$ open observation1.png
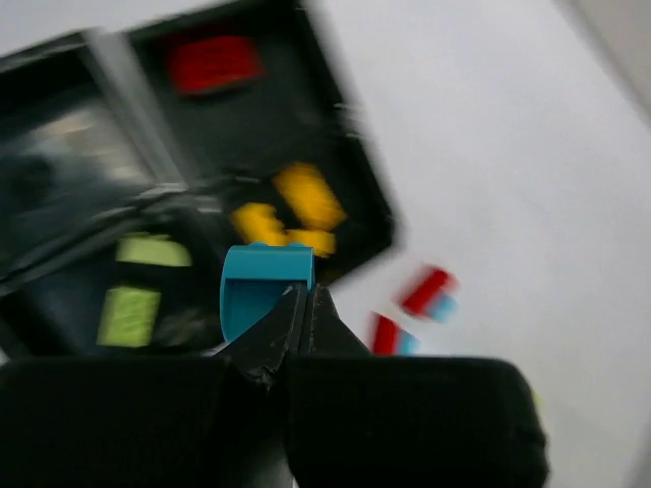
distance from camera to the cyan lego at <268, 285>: 6.1 in
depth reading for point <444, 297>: 18.4 in
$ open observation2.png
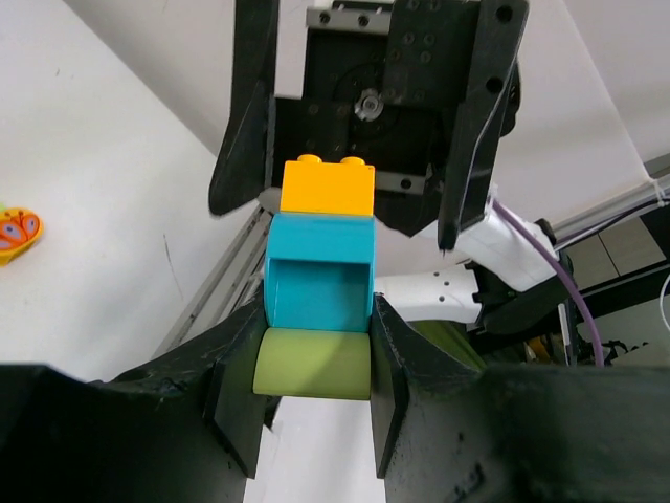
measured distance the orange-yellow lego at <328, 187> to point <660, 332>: 159.0 in
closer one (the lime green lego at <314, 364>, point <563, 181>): the lime green lego at <314, 364>
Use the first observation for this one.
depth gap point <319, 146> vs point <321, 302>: 8.0 in
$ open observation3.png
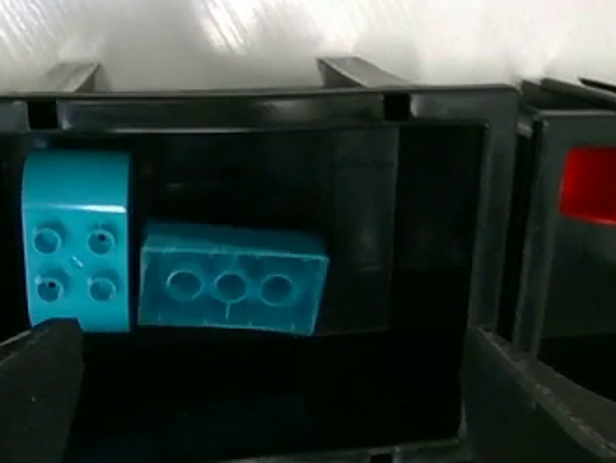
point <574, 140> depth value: 8.2 in
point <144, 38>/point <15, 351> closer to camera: point <15, 351>
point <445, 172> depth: 9.3 in
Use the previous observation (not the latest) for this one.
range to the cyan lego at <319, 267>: 5.1 in
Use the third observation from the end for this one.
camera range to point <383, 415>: 1.2 in
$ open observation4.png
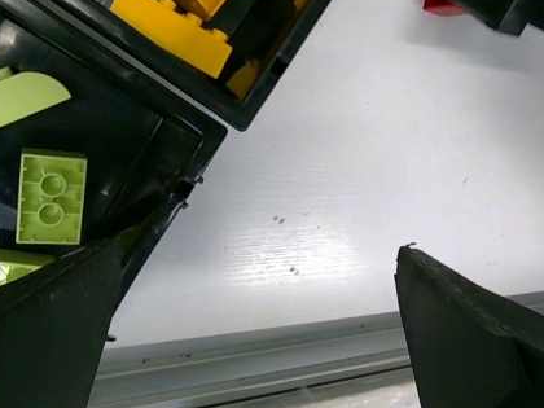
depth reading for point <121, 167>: 11.7 in
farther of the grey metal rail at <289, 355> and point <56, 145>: the grey metal rail at <289, 355>
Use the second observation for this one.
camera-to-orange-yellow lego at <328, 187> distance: 5.4 in
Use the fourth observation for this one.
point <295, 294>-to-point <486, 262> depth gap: 2.8 in
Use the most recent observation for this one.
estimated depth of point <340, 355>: 16.5 in
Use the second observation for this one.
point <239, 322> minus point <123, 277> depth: -15.3 in
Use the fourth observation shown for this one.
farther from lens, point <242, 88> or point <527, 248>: point <527, 248>
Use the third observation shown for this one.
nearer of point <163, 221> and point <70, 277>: point <70, 277>
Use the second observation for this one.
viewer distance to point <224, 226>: 26.4 in
